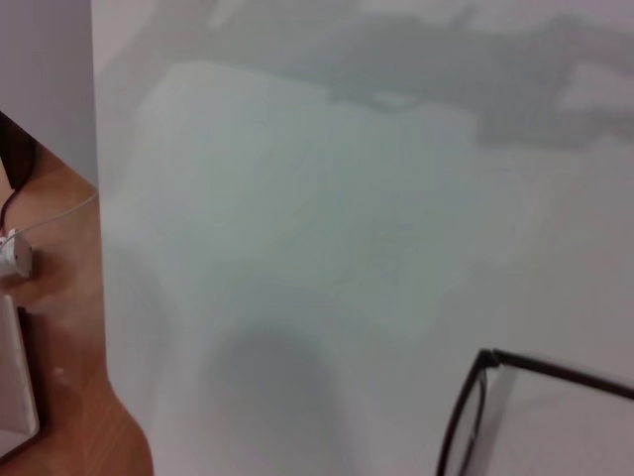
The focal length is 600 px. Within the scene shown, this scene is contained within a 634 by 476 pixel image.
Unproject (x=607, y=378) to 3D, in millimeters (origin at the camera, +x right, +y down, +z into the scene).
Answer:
(118, 58, 252)

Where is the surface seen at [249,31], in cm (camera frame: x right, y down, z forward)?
(-5.2, -14.4, 41.8)

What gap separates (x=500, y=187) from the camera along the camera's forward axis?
0.995 ft

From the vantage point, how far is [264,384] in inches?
11.72

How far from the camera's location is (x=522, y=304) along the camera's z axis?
0.274 m

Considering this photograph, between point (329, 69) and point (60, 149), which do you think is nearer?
point (329, 69)

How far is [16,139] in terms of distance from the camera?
4.508 feet

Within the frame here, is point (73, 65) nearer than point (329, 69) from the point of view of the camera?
No

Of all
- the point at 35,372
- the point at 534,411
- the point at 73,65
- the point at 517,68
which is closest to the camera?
the point at 534,411

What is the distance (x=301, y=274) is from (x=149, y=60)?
0.223 m

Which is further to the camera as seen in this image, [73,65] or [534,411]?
[73,65]

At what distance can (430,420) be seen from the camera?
0.869ft

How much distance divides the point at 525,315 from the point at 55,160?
136.5 centimetres

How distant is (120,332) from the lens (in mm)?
351

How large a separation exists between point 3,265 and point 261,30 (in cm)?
104.1

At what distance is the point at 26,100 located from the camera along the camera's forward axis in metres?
0.581

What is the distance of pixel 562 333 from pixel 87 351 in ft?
3.493

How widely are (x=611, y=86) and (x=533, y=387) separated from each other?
0.161m

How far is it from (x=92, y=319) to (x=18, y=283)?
0.228 metres

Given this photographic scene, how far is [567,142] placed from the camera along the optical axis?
30.3 centimetres

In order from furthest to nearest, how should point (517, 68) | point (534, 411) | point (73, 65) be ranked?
point (73, 65)
point (517, 68)
point (534, 411)

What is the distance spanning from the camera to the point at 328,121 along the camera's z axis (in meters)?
0.359

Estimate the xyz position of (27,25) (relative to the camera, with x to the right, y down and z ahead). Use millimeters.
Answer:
(-252, -182, 514)
